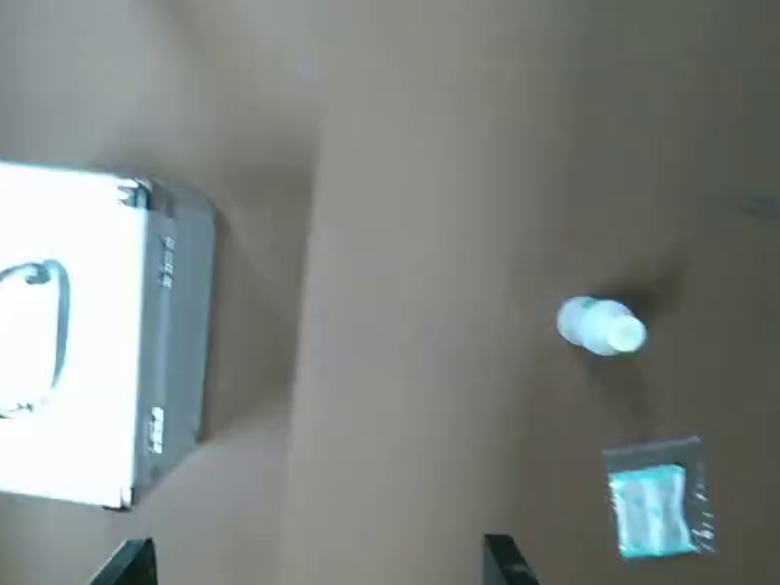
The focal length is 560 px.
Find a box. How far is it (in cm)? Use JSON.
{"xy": [73, 273], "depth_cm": 39.3}
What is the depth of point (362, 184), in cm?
51.9
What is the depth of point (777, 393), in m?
0.520
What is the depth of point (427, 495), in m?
0.558
